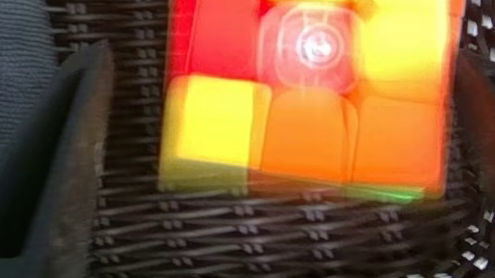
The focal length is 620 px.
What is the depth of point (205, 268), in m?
0.19
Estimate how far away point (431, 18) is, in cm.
13.7
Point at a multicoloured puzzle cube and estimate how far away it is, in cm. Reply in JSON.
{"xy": [317, 0], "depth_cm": 13.5}
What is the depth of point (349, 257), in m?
0.19
